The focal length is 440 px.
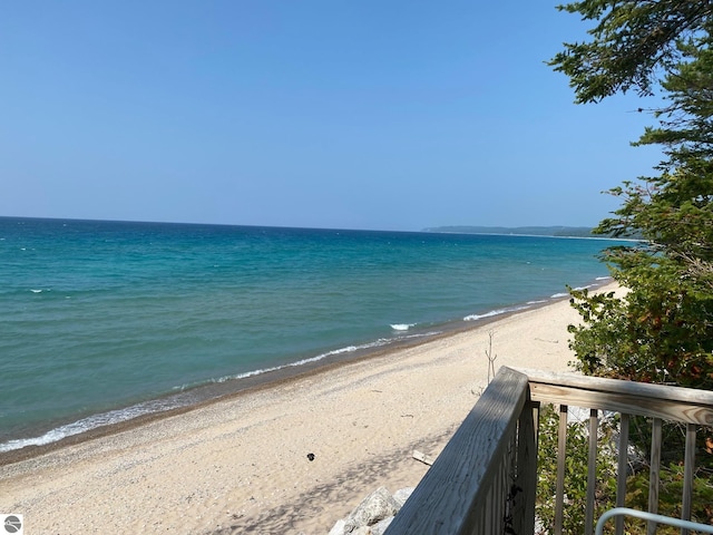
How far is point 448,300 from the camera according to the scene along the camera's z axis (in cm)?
2394

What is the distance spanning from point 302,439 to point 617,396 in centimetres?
655

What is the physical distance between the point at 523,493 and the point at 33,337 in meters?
16.9

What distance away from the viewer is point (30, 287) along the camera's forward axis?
80.8 feet

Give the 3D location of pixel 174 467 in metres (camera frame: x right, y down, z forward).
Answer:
(-2.81, 3.08, 6.73)

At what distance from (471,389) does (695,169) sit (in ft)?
22.2

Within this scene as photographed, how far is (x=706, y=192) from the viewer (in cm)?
353

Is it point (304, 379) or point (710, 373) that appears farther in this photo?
point (304, 379)

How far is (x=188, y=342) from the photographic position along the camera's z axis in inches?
566

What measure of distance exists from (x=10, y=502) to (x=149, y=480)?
72.5 inches

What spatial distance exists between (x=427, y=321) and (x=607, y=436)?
14.9 m

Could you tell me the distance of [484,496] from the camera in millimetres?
1062

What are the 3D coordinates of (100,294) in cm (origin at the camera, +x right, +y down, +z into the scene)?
(-1309, 140, 2234)

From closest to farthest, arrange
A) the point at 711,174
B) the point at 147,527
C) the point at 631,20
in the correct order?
the point at 711,174
the point at 631,20
the point at 147,527

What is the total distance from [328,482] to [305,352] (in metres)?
8.15

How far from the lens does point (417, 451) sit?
21.9 feet

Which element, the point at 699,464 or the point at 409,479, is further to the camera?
the point at 409,479

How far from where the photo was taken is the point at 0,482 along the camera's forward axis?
266 inches

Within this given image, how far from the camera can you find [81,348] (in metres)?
13.3

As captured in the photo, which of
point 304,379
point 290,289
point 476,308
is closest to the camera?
point 304,379

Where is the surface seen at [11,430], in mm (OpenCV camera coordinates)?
(-6748, 3194, 8539)

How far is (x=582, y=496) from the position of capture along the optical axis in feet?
9.99

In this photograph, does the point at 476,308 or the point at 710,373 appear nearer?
the point at 710,373
